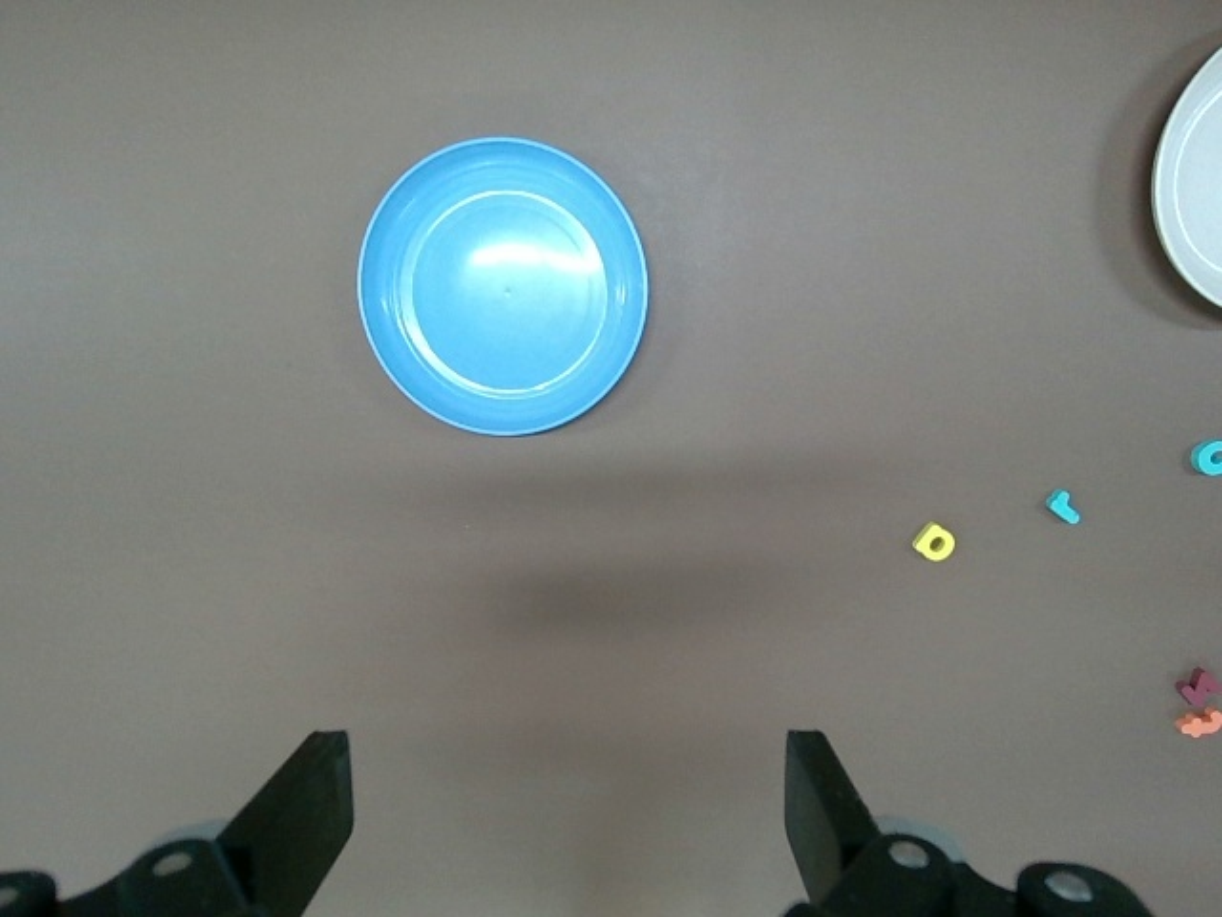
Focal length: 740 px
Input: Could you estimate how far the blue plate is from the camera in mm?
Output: 520
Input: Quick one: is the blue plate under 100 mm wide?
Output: No.
